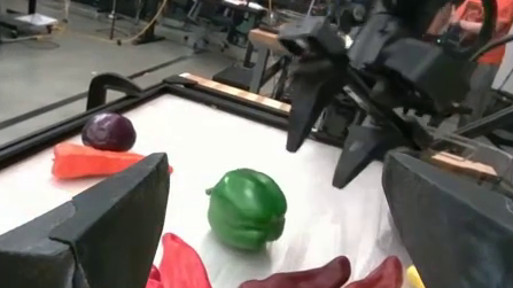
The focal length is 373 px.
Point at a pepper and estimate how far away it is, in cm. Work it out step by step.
Pixel: (247, 207)
Endpoints: (246, 168), (246, 250)
Apparent size = 250 - 168 = 82 px
Actual size: about 8.5 cm
Distance from the camera = focal length * actual size / apparent size = 373 * 8.5 / 82 = 38.7 cm
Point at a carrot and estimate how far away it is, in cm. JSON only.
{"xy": [95, 160], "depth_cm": 44.8}
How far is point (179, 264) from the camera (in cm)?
32.4
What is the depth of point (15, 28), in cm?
373.9
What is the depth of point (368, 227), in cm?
48.9
